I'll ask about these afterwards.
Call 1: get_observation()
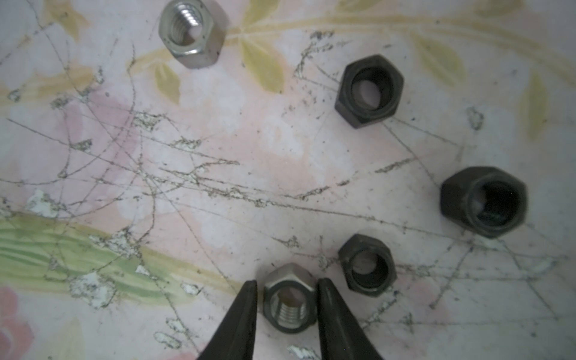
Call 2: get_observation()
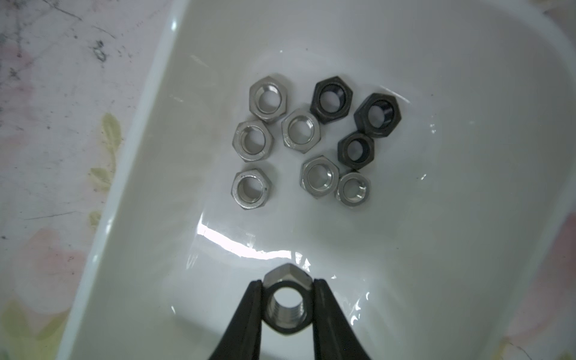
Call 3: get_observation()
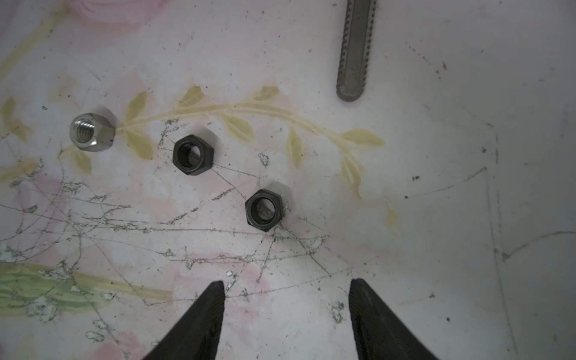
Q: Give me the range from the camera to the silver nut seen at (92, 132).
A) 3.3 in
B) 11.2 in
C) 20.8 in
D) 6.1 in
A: D
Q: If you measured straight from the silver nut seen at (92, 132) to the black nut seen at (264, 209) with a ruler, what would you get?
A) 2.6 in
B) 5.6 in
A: B
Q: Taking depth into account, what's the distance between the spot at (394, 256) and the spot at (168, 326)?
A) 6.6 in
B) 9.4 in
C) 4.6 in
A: A
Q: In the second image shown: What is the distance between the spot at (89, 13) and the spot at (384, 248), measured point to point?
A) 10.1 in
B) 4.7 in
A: A
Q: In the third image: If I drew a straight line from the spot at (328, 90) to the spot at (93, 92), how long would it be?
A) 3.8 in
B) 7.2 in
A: B
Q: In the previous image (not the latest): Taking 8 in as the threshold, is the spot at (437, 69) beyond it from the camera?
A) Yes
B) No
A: B
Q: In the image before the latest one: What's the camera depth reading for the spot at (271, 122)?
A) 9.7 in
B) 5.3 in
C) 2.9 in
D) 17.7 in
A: B
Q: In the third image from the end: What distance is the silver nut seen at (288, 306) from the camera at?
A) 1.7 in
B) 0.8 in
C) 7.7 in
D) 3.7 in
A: D
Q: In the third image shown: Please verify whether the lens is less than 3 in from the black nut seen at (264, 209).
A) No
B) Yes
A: A
